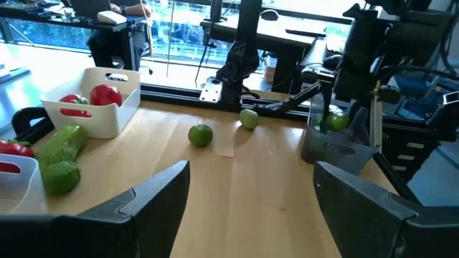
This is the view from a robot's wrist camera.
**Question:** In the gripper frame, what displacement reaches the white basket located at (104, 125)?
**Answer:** 264 millimeters to the left, then 91 millimeters down, then 337 millimeters forward

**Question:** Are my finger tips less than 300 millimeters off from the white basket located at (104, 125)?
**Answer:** No

